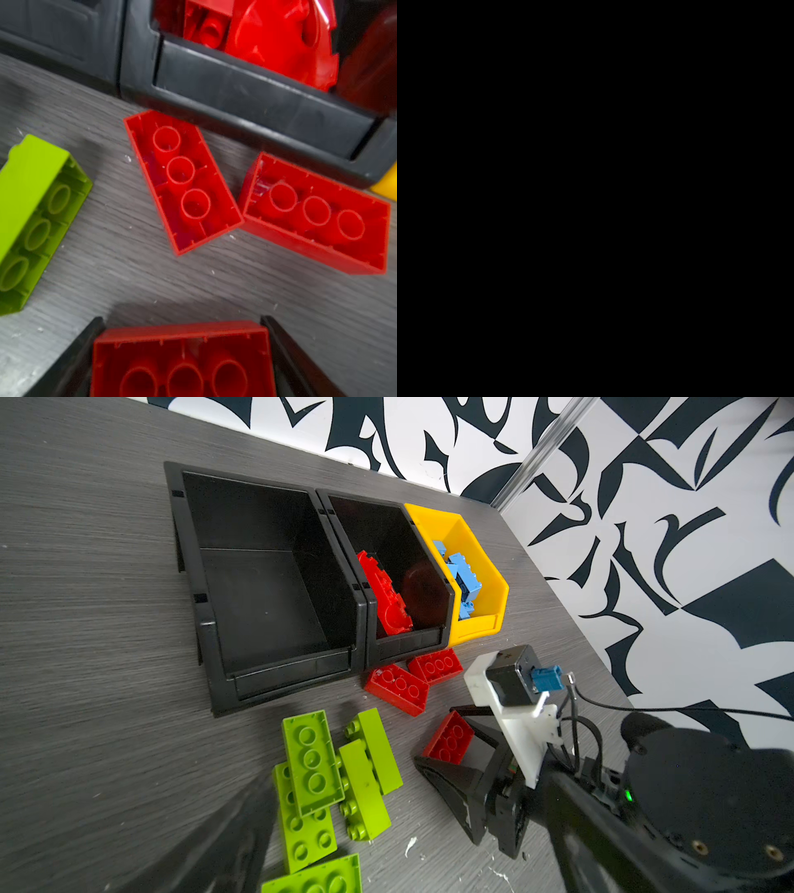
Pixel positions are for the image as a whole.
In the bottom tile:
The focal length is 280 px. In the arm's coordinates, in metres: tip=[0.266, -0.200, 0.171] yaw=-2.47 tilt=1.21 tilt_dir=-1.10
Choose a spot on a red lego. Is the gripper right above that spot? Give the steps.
Red lego: at (448, 740)
Where the gripper would land: (305, 838)
Gap right in the picture ≈ 0.135 m
Gap up in the picture ≈ 0.087 m
Picture right, in the arm's axes = (cos(yaw), sin(yaw)) = (cos(-2.47), sin(-2.47)) = (-0.783, -0.622)
Picture up, in the arm's axes = (-sin(yaw), cos(yaw)) = (0.622, -0.783)
Move = gap right × picture right + gap up × picture up = 0.135 × (-0.783, -0.622) + 0.087 × (0.622, -0.783) = (-0.052, -0.152) m
Target = tip + move = (0.266, -0.200) + (-0.052, -0.152) = (0.214, -0.352) m
Distance to move = √((-0.052)² + (-0.152)²) = 0.161 m
Lined up (within 0.02 m)? 0.161 ≥ 0.02, so no
